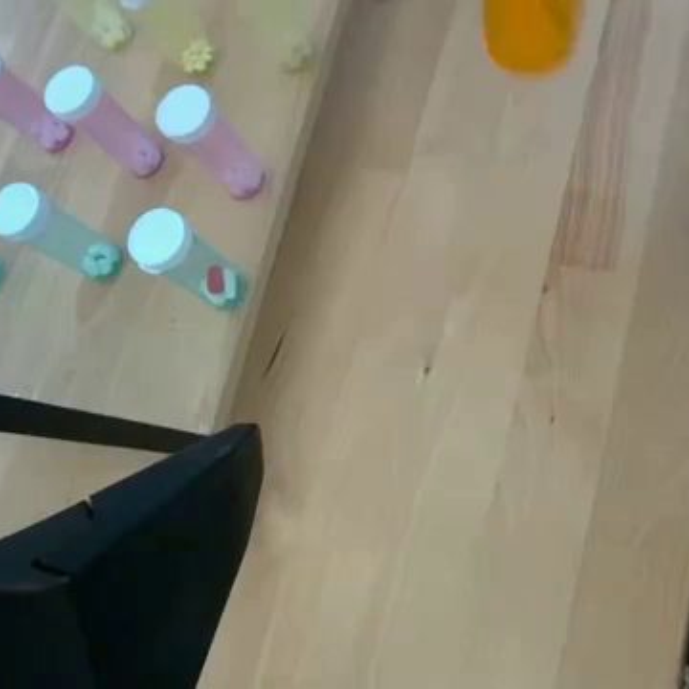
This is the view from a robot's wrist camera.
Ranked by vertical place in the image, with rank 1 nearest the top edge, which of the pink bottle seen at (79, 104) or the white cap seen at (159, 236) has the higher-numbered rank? The white cap.
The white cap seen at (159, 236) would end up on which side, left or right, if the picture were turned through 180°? Right.
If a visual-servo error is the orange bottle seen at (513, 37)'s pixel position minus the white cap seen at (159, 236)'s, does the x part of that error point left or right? Right.
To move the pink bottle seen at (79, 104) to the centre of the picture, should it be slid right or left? Right.
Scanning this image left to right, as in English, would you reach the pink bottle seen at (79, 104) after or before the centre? Before.
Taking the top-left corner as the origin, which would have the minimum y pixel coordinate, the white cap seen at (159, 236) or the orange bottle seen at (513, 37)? The orange bottle.
